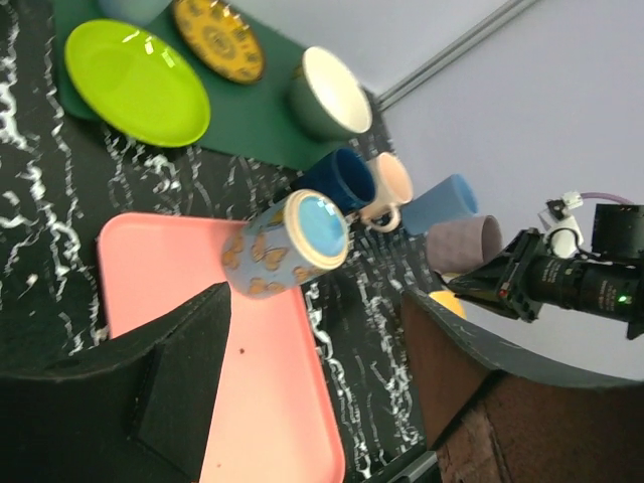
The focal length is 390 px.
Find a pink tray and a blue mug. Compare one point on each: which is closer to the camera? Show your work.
Pink tray: pixel (274, 430), depth ≈ 39.0 cm
Blue mug: pixel (329, 181), depth ≈ 51.3 cm
Compare the depths: 39.0 < 51.3
Answer: pink tray
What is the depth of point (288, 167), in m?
0.572
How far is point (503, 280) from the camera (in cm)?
45.7
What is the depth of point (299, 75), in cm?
56.5
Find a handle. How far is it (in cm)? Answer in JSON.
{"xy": [394, 211], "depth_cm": 59.4}
